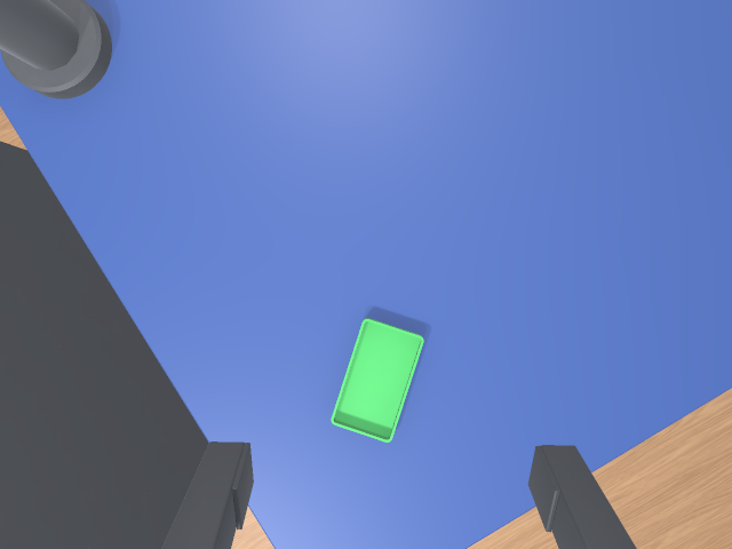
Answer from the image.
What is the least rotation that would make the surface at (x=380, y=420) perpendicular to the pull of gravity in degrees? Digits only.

0

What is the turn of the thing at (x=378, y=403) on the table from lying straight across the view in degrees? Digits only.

72

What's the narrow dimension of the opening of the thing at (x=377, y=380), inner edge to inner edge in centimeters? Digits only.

5.0

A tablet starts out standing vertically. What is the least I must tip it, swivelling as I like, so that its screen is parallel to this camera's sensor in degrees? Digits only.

87

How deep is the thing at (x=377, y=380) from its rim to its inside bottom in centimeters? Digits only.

0.8

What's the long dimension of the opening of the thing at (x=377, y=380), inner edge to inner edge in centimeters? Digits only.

9.0

